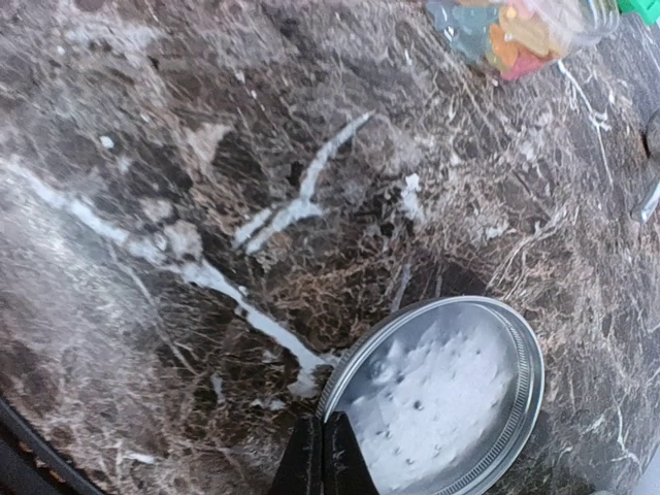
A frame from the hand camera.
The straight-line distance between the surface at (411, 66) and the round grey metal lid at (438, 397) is 13.1 cm.
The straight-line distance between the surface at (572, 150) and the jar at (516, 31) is 9.4 cm.
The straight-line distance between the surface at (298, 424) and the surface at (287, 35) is 13.4 cm.
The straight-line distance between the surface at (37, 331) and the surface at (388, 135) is 15.0 cm.
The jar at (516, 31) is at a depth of 11.2 cm.
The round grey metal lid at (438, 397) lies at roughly 10.3 cm from the camera.
